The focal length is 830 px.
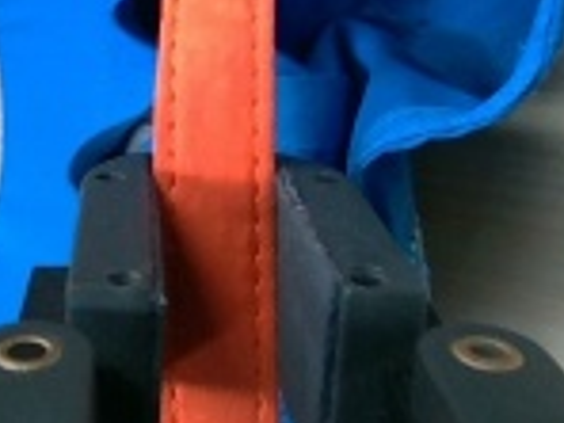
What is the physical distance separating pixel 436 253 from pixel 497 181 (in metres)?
0.018

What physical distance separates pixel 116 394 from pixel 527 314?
0.095 m

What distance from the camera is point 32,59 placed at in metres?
0.259

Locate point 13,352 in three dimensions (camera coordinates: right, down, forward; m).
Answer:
(-0.023, 0.012, 0.070)

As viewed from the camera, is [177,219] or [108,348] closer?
[108,348]

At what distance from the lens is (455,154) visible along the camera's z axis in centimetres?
16.8

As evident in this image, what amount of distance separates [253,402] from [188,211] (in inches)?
0.96

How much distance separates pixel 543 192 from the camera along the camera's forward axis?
0.507 feet

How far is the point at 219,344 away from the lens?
0.099 metres

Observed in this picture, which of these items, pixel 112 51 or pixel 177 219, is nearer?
pixel 177 219

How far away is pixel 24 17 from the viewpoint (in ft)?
0.843

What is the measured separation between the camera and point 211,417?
0.322 feet

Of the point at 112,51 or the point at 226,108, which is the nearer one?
the point at 226,108

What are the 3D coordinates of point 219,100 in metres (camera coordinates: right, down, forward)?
(-0.009, -0.015, 0.109)

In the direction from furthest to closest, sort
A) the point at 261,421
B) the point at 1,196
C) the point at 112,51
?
the point at 1,196, the point at 112,51, the point at 261,421

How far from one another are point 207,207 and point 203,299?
12 mm

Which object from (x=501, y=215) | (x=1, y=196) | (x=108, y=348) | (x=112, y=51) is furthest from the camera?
(x=1, y=196)

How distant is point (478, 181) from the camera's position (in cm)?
16.4

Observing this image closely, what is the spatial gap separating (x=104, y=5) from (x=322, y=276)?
0.180 meters

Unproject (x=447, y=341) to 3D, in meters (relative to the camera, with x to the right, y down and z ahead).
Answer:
(0.014, 0.011, 0.076)

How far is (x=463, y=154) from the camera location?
167 mm

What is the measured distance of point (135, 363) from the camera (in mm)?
77
